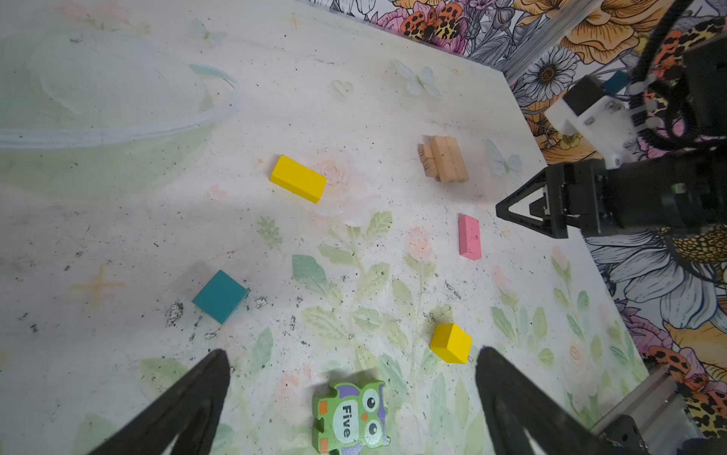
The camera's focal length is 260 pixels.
Operator: For the yellow bar @ (298, 178), the stationary target, which direction must the yellow cube @ (451, 342) be moved horizontally in the image?
Robot: left
Operator: In the camera's frame, what displacement brings the green owl block @ (352, 417) to where the yellow cube @ (451, 342) is? Give left/right, up/down and forward/back. Answer in centimeters. Count left and up and forward as positive.
Robot: -11.1, +3.7, +5.9
Operator: With respect to the yellow bar @ (298, 178), does the yellow cube @ (451, 342) appear down or up in the frame?
Robot: down
Operator: In the camera view, which way is the teal block @ (220, 296) from the yellow cube @ (451, 342): left or right?
Robot: left
Operator: If someone slid the yellow bar @ (298, 178) over to the teal block @ (220, 296), would it travel up or down in the frame?
Robot: down
Operator: For grasp planning: is the width of the yellow bar @ (298, 178) less than 1 centimeter?
Robot: no
